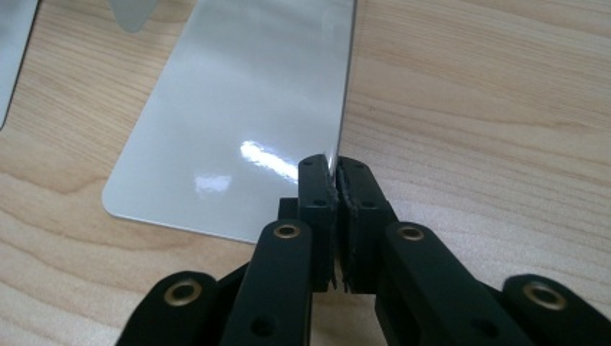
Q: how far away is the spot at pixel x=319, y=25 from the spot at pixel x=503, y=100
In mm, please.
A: 88 mm
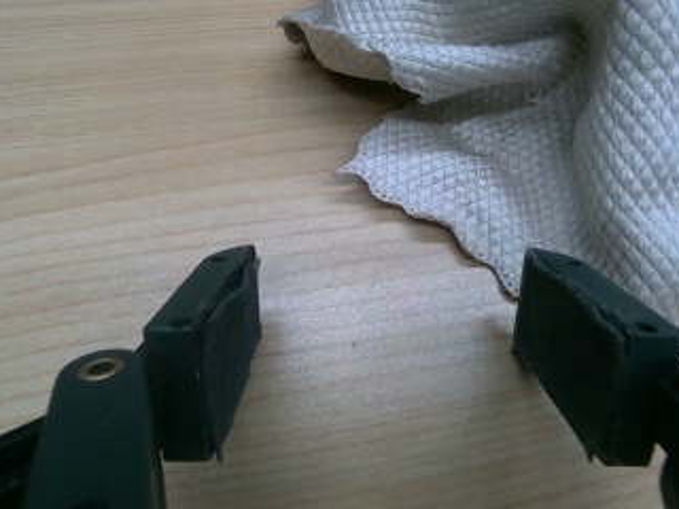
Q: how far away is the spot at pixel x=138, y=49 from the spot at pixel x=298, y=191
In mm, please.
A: 85 mm
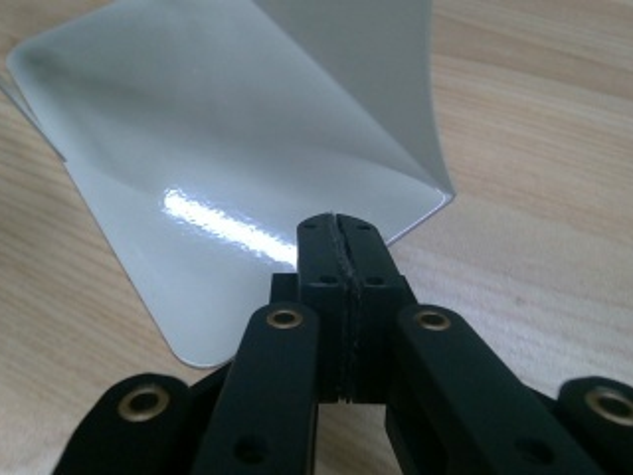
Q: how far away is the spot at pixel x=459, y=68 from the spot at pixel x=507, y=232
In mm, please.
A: 62 mm
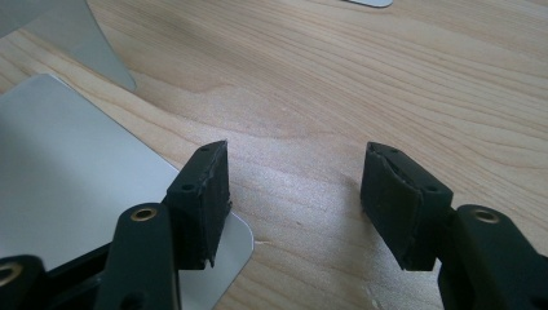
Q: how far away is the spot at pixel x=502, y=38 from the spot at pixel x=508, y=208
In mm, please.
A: 106 mm
